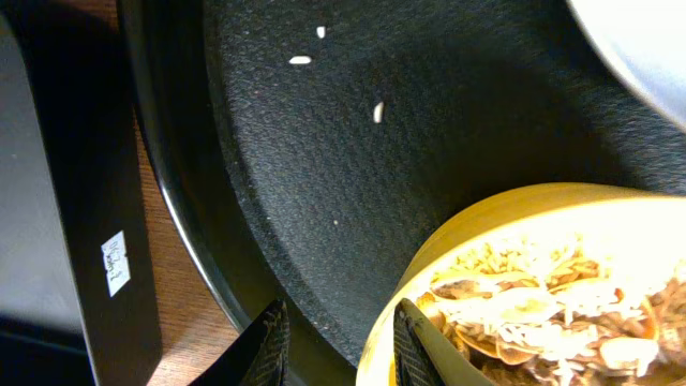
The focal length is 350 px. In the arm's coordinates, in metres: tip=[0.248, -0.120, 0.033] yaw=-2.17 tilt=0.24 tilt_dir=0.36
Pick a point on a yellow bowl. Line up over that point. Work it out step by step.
Yellow bowl: at (491, 220)
Going straight down, the gripper lands at: (361, 249)
Gap right in the image ~ 0.039 m
Gap up in the image ~ 0.026 m
Image right, in the arm's axes = (cos(yaw), sin(yaw)) = (cos(-2.17), sin(-2.17)) = (-0.564, -0.826)
Image up, in the arm's axes = (-sin(yaw), cos(yaw)) = (0.826, -0.564)
Move = gap right * image right + gap up * image up = 0.039 * (-0.564, -0.826) + 0.026 * (0.826, -0.564) = (-0.001, -0.047) m
Target = tip + move = (0.248, -0.120) + (-0.001, -0.047) = (0.247, -0.167) m
Distance to move = sqrt((-0.001)**2 + (-0.047)**2) = 0.047 m
Lined up before moving (within 0.02 m)? 0.047 >= 0.02, so no
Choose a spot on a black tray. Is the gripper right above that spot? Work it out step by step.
Black tray: at (311, 192)
Going straight down, the gripper lands at: (361, 249)
Gap right in the image ~ -0.020 m
Gap up in the image ~ 0.022 m
Image right, in the arm's axes = (cos(yaw), sin(yaw)) = (cos(-2.17), sin(-2.17)) = (-0.564, -0.826)
Image up, in the arm's axes = (-sin(yaw), cos(yaw)) = (0.826, -0.564)
Move = gap right * image right + gap up * image up = -0.020 * (-0.564, -0.826) + 0.022 * (0.826, -0.564) = (0.029, 0.004) m
Target = tip + move = (0.248, -0.120) + (0.029, 0.004) = (0.277, -0.116) m
Distance to move = sqrt(0.029**2 + 0.004**2) = 0.029 m
Lined up (within 0.02 m)? 0.029 >= 0.02, so no
